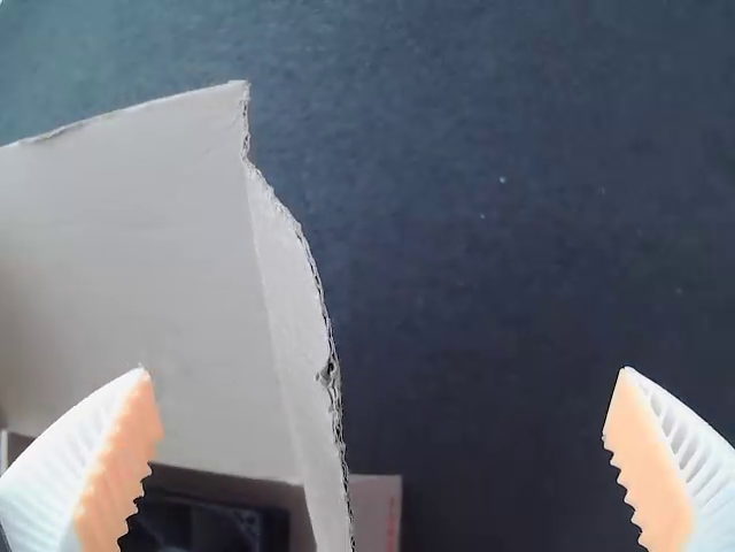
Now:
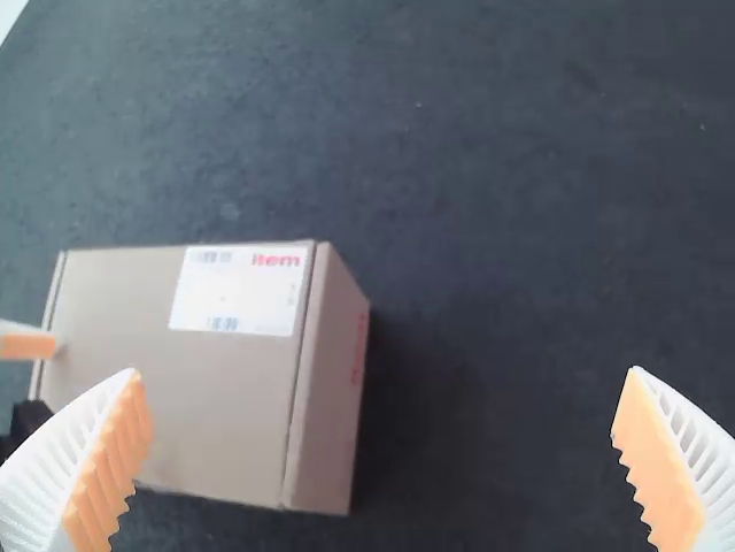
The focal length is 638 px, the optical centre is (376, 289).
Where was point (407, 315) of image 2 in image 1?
[458, 506]
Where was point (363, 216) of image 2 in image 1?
[413, 353]
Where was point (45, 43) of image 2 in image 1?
[39, 16]
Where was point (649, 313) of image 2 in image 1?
out of view
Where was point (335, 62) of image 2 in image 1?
[389, 91]
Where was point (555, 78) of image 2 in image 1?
[693, 160]
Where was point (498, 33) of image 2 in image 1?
[619, 73]
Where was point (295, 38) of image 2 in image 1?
[335, 44]
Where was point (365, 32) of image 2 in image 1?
[432, 46]
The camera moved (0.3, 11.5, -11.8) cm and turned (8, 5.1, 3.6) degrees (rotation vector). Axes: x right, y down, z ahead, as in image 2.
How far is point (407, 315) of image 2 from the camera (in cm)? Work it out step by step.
In image 1: (458, 506)
Lens distortion: too large to triangulate
Depth by eye ≈ 36.8 cm
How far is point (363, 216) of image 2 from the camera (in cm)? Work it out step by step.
In image 1: (413, 353)
Lens distortion: small
Without the rotation = (413, 353) rotated by (-8, -5.1, -3.6) degrees = (363, 444)
Parallax in y = 444 - 216 = 228 px
Pixels from centre = 444 - 289 = 155 px
Depth = (focal length * move down - pixels from centre * move ahead) / parallax = (638 * 11.5 - 155 * (-11.8)) / 228 = (7337 - (-1829)) / 228 = 9166 / 228 = 40.2 cm
